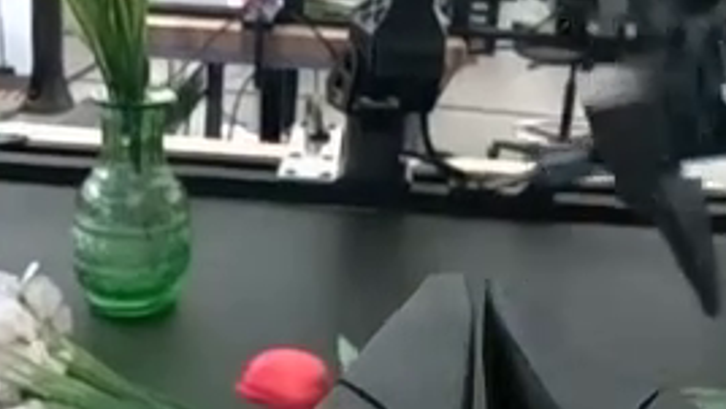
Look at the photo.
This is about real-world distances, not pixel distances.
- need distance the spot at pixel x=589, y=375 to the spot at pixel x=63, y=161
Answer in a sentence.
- As the crow flies, the spot at pixel x=589, y=375 to the spot at pixel x=63, y=161 is 74.5cm.
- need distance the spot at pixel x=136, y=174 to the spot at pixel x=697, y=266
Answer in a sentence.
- As the crow flies, the spot at pixel x=136, y=174 to the spot at pixel x=697, y=266 is 31.8cm.
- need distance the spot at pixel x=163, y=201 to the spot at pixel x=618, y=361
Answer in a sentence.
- As the crow flies, the spot at pixel x=163, y=201 to the spot at pixel x=618, y=361 is 28.8cm.
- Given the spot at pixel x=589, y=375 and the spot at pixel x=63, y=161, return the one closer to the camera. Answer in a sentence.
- Checking the spot at pixel x=589, y=375 against the spot at pixel x=63, y=161, the one with less depth is the spot at pixel x=589, y=375.
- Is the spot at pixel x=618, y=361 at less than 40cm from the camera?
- no
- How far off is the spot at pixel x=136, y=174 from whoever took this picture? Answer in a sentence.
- The estimated depth of the spot at pixel x=136, y=174 from the camera is 52.4cm.
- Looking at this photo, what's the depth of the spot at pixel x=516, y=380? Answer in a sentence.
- The spot at pixel x=516, y=380 has a depth from the camera of 8.4cm.
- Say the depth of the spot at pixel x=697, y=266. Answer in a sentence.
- The camera is separated from the spot at pixel x=697, y=266 by 43.6cm.
